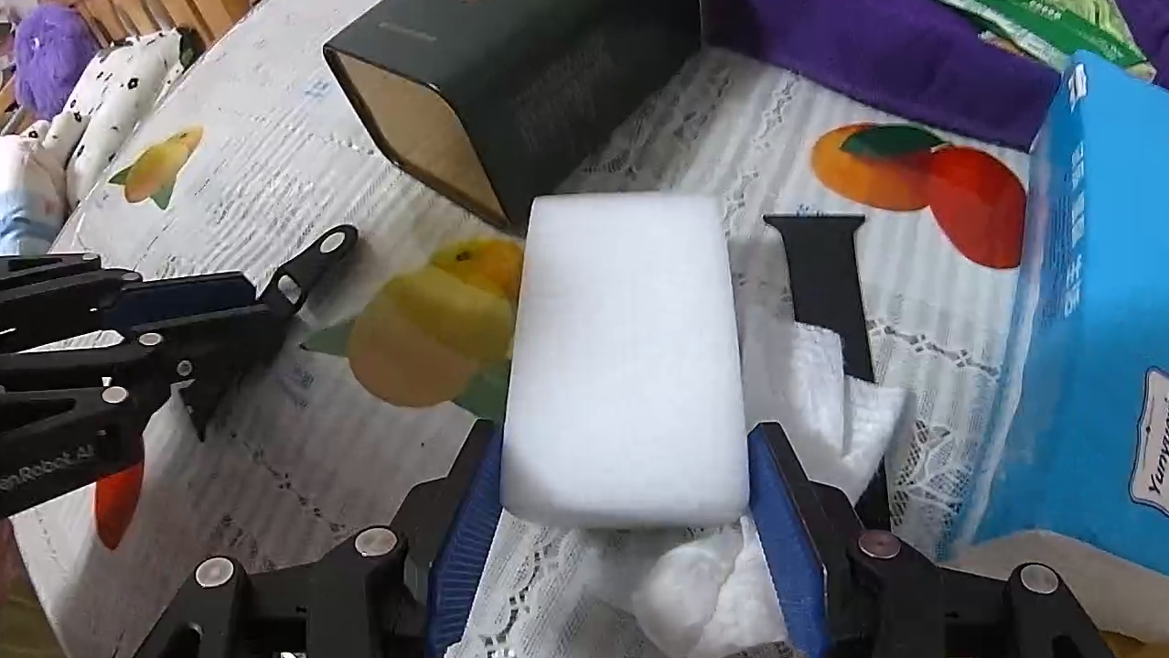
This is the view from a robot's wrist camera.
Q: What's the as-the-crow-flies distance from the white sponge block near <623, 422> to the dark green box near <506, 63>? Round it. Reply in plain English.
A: About 9 centimetres apart.
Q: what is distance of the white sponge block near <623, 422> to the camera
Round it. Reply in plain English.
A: About 11 centimetres from the camera.
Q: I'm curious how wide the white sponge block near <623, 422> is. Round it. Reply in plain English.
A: It measures about 5 centimetres.
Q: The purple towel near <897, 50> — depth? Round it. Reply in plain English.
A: The purple towel near <897, 50> sits about 17 centimetres away.
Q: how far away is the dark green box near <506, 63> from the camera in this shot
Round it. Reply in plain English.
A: The camera is 14 centimetres from the dark green box near <506, 63>.
